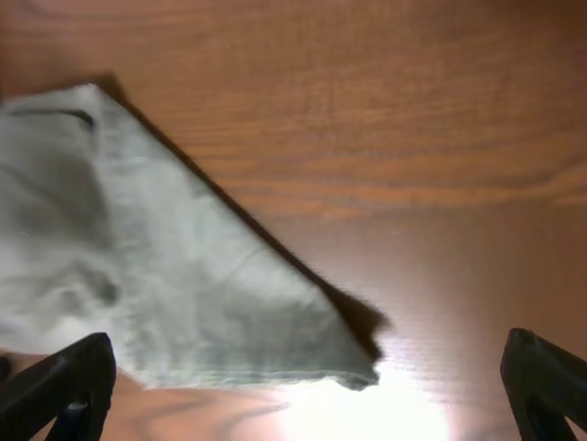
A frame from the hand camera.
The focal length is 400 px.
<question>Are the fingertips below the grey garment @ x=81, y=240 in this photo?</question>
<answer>yes</answer>
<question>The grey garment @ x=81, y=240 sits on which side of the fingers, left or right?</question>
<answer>left</answer>
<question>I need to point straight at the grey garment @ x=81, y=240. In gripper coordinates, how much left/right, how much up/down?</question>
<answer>left 23.2 cm / down 11.8 cm</answer>
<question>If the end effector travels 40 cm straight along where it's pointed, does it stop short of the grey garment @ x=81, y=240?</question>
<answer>no</answer>
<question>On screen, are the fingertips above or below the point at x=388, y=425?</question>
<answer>above</answer>
